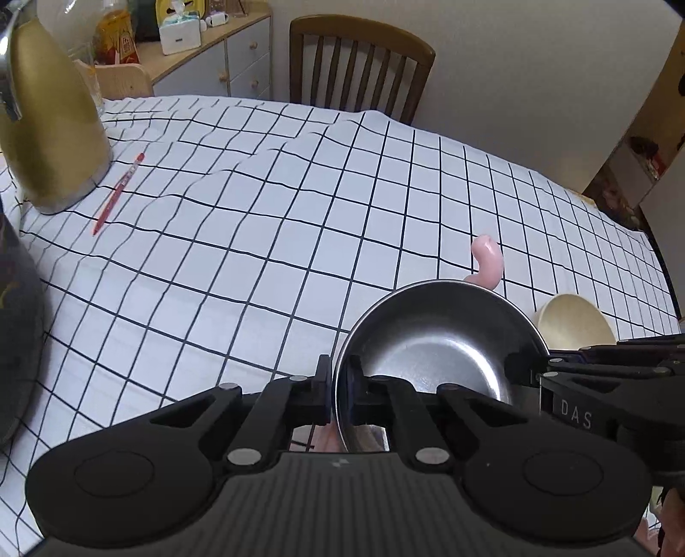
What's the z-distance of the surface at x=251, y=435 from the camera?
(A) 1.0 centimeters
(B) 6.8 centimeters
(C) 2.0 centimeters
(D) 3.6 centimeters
(B)

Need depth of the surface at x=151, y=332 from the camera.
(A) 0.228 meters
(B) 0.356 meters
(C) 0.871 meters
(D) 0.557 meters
(A)

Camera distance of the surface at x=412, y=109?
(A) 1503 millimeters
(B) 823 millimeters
(B)

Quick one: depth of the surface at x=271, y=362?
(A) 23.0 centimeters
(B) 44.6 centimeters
(A)

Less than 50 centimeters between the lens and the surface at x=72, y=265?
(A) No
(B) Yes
(B)

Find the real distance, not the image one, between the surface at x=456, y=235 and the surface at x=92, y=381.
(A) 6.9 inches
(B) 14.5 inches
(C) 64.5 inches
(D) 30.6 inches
(B)

